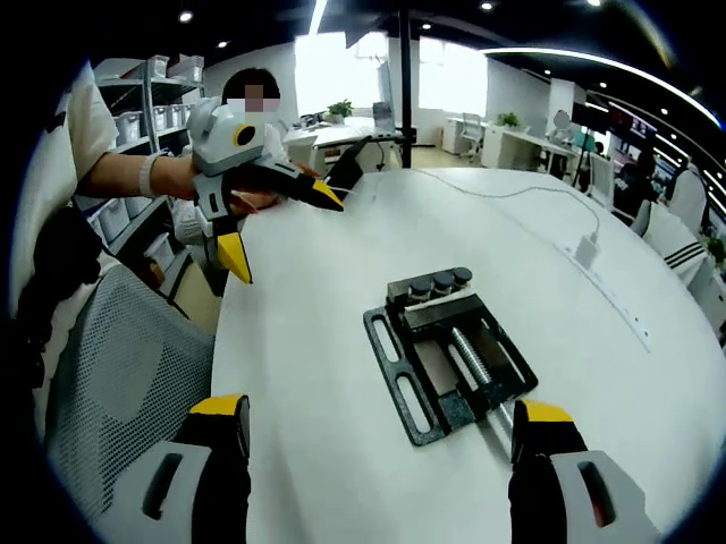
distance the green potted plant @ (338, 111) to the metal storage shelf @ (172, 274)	2.710 m
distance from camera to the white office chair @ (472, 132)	3.206 m
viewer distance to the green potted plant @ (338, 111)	2.509 m
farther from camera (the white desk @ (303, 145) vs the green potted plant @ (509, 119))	the green potted plant
